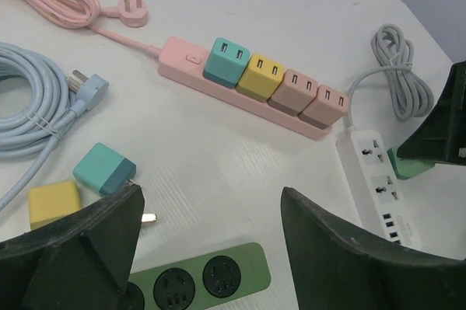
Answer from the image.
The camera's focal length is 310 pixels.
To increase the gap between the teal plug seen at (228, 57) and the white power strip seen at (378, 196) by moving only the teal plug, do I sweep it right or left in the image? left
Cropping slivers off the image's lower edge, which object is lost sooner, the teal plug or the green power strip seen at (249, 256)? the green power strip
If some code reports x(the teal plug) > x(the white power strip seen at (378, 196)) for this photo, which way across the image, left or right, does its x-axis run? left
